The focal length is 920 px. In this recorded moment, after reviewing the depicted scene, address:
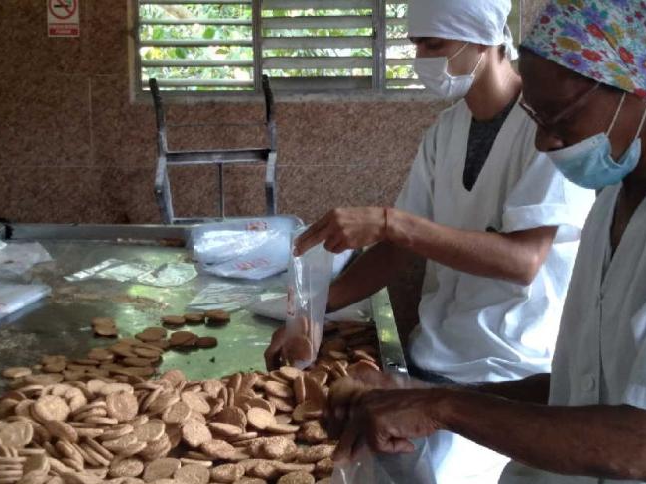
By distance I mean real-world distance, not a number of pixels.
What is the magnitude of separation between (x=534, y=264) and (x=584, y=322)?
70 cm

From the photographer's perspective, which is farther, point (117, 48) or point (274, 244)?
point (117, 48)

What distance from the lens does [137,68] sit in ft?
19.4

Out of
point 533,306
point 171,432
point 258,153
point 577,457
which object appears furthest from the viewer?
point 258,153

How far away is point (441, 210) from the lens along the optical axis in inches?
105

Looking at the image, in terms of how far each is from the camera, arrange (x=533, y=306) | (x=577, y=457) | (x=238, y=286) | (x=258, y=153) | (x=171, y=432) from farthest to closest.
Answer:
(x=258, y=153), (x=238, y=286), (x=533, y=306), (x=171, y=432), (x=577, y=457)

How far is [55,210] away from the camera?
6051 millimetres

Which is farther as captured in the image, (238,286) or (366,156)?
(366,156)

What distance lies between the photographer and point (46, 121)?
5930 mm

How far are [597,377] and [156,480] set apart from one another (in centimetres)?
83

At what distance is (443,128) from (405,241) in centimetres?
57

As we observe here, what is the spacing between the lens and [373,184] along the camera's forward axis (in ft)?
19.6

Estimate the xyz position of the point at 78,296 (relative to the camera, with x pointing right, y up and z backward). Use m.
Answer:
(-0.78, -0.17, -2.94)

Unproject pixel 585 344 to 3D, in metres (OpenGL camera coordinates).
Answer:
(0.45, -0.18, -1.58)

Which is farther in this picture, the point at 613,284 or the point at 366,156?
the point at 366,156

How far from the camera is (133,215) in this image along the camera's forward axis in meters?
6.03

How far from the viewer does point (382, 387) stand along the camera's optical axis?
1828mm

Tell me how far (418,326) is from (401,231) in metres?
0.48

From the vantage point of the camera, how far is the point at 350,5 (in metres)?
5.82

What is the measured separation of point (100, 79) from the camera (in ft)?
19.2

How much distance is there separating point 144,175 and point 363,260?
3.57m

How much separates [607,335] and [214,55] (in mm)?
4751

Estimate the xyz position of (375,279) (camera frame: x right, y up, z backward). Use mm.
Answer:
(154, -109, -2681)
